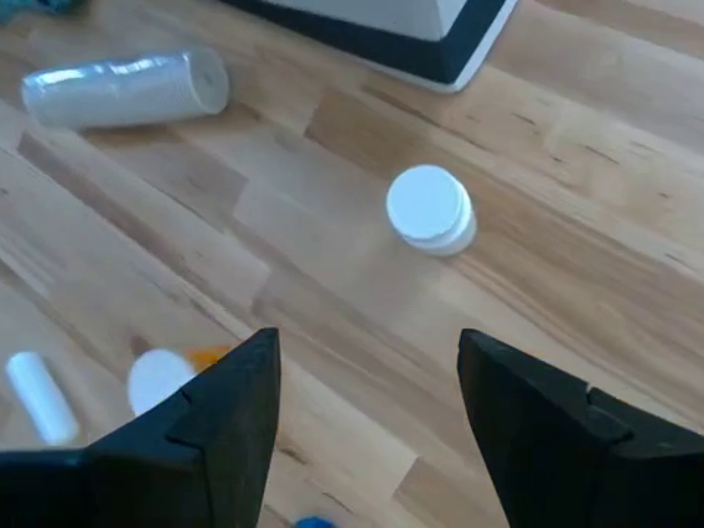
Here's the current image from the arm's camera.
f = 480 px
Quick check: how far is the white bottle @ (429, 209) from the spot at pixel (85, 115)?
Options: 47.3 centimeters | 28.1 centimeters
28.1 centimeters
I'm checking: the spot at pixel (85, 115) further than 70 centimeters from the camera?
Options: No | Yes
No
Depth to the white bottle @ (429, 209), please.
Options: 12.8 centimeters | 22.7 centimeters | 40.3 centimeters
22.7 centimeters
What depth would a depth sensor at the camera report for the spot at pixel (673, 453)?
Options: 5.2 centimeters | 0.5 centimeters | 2.4 centimeters | 1.1 centimeters
5.2 centimeters
